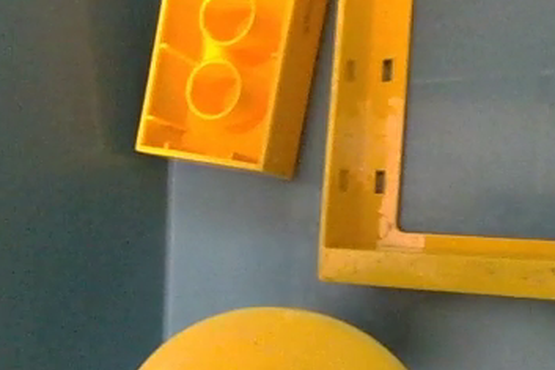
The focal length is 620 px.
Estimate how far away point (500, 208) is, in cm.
13.2
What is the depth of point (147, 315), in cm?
15.8
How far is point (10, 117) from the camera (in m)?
0.118
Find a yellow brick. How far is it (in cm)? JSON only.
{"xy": [233, 54], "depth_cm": 13.8}
